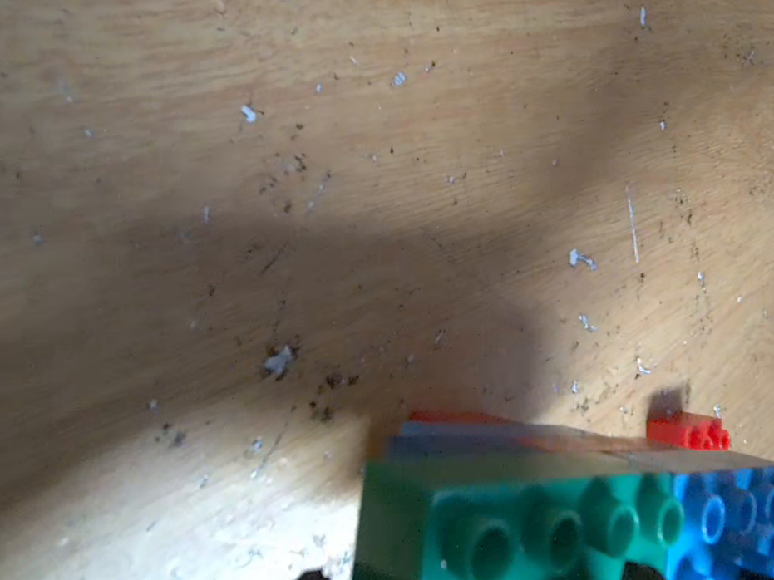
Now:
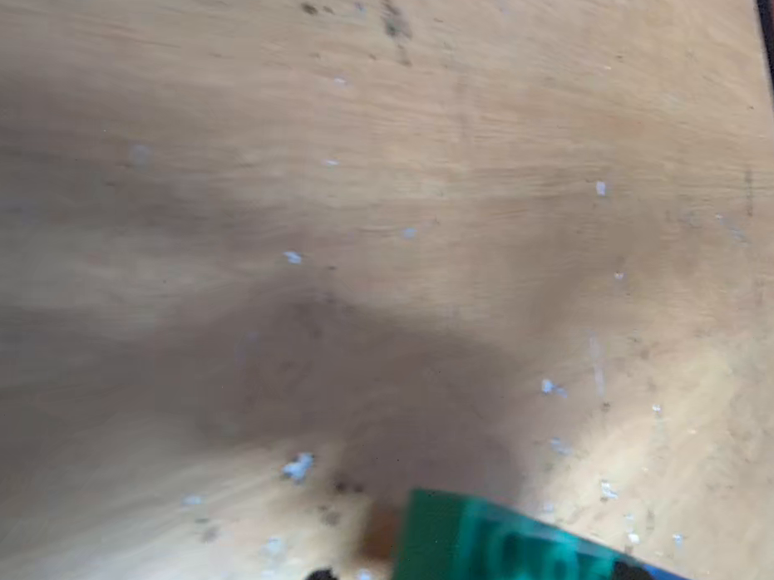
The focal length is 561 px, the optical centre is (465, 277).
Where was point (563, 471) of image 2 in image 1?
[592, 349]
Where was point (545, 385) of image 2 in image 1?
[572, 256]
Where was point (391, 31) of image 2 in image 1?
out of view
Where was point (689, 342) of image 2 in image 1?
[741, 200]
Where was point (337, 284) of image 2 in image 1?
[310, 147]
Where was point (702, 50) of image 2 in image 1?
out of view
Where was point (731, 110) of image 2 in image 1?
out of view
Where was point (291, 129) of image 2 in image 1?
out of view
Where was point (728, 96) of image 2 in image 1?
out of view
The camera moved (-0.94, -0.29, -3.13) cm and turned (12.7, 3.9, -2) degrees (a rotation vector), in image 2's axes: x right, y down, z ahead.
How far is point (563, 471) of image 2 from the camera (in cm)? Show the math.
Same point in image 1: (592, 349)
Lens distortion: small, but non-square pixels can throw off triangulation
Estimated depth ≈ 24.6 cm
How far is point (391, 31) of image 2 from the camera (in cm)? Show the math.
Same point in image 1: out of view, so can't triangulate
Estimated depth ≈ 20.9 cm
